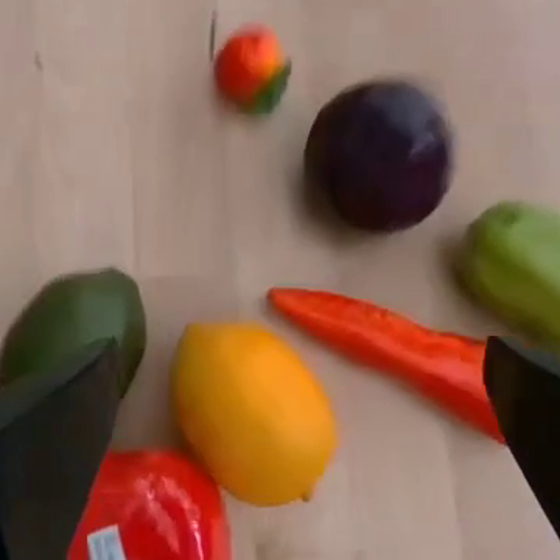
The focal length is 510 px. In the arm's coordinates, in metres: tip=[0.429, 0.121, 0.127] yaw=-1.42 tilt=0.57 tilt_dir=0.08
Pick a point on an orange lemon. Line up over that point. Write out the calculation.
Orange lemon: at (252, 408)
Where the gripper would land: (268, 377)
Error right in the picture ≈ -0.006 m
Error up in the picture ≈ -0.010 m
Picture right, in the arm's axes = (cos(yaw), sin(yaw)) = (cos(-1.42), sin(-1.42)) = (0.150, -0.989)
Picture up, in the arm's axes = (-sin(yaw), cos(yaw)) = (0.989, 0.150)
Move = error right · picture right + error up · picture up = -0.006 · (0.150, -0.989) + (-0.010) · (0.989, 0.150) = (-0.011, 0.004) m
New position = tip + move = (0.429, 0.121) + (-0.011, 0.004) = (0.418, 0.125) m
Length of the move = √((-0.011)² + 0.004²) = 0.012 m
Lined up already (within 0.02 m)? 0.012 < 0.02, so yes
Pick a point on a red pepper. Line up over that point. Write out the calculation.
Red pepper: at (153, 511)
Where the gripper would land: (268, 377)
Error right in the picture ≈ -0.039 m
Error up in the picture ≈ -0.044 m
Picture right, in the arm's axes = (cos(yaw), sin(yaw)) = (cos(-1.42), sin(-1.42)) = (0.150, -0.989)
Picture up, in the arm's axes = (-sin(yaw), cos(yaw)) = (0.989, 0.150)
Move = error right · picture right + error up · picture up = -0.039 · (0.150, -0.989) + (-0.044) · (0.989, 0.150) = (-0.049, 0.032) m
New position = tip + move = (0.429, 0.121) + (-0.049, 0.032) = (0.380, 0.153) m
Length of the move = √((-0.049)² + 0.032²) = 0.059 m
Lined up already (within 0.02 m)? 0.059 ≥ 0.02, so no
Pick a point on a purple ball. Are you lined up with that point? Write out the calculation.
Purple ball: at (377, 153)
Where the gripper would land: (268, 377)
Error right in the picture ≈ 0.042 m
Error up in the picture ≈ 0.086 m
Picture right, in the arm's axes = (cos(yaw), sin(yaw)) = (cos(-1.42), sin(-1.42)) = (0.150, -0.989)
Picture up, in the arm's axes = (-sin(yaw), cos(yaw)) = (0.989, 0.150)
Move = error right · picture right + error up · picture up = 0.042 · (0.150, -0.989) + 0.086 · (0.989, 0.150) = (0.091, -0.029) m
New position = tip + move = (0.429, 0.121) + (0.091, -0.029) = (0.520, 0.092) m
Length of the move = √(0.091² + (-0.029)²) = 0.096 m
Lined up (within 0.02 m)? 0.096 ≥ 0.02, so no
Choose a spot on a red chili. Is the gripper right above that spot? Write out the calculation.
Red chili: at (389, 350)
Where the gripper would land: (268, 377)
Error right in the picture ≈ 0.053 m
Error up in the picture ≈ 0.012 m
Picture right, in the arm's axes = (cos(yaw), sin(yaw)) = (cos(-1.42), sin(-1.42)) = (0.150, -0.989)
Picture up, in the arm's axes = (-sin(yaw), cos(yaw)) = (0.989, 0.150)
Move = error right · picture right + error up · picture up = 0.053 · (0.150, -0.989) + 0.012 · (0.989, 0.150) = (0.020, -0.051) m
New position = tip + move = (0.429, 0.121) + (0.020, -0.051) = (0.449, 0.070) m
Length of the move = √(0.020² + (-0.051)²) = 0.055 m
Lined up (within 0.02 m)? 0.055 ≥ 0.02, so no
